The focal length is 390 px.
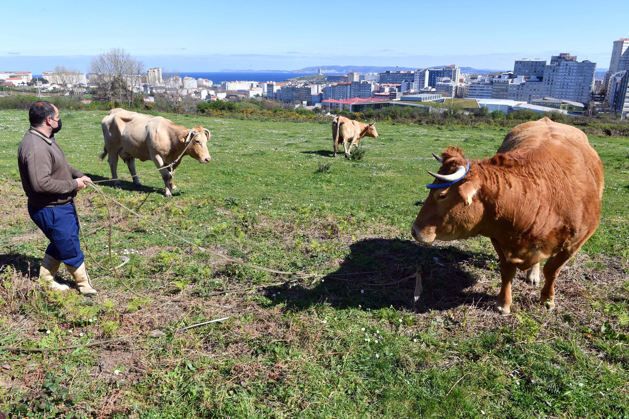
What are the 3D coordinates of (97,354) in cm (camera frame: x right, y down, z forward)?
(-250, 166, 452)

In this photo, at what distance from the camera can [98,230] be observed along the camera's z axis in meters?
8.24

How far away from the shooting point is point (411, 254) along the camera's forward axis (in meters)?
7.33

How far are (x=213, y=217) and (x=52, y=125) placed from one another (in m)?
4.54

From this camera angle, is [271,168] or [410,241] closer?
[410,241]

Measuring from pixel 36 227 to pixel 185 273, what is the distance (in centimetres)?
425

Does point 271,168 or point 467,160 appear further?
point 271,168

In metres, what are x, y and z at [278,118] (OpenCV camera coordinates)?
(-3.96, -10.02, 43.28)

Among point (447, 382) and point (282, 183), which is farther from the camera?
point (282, 183)

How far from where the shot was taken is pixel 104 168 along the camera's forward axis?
49.1ft

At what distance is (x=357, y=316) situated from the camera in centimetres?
542

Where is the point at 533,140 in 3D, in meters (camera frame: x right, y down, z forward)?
(3.22, -1.01, 5.78)

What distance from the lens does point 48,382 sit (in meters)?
3.91

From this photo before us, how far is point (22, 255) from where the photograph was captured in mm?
6527

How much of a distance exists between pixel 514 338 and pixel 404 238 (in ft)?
11.3

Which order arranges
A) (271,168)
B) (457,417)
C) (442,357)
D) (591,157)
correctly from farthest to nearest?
(271,168)
(591,157)
(442,357)
(457,417)

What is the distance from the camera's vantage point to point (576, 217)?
4.77 m

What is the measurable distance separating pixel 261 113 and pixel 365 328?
4422 centimetres

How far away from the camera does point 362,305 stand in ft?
18.8

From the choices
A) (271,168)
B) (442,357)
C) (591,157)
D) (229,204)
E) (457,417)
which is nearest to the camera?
(457,417)

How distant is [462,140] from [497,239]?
23485 millimetres

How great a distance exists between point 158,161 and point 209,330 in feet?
26.3

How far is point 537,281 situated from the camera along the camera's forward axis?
248 inches
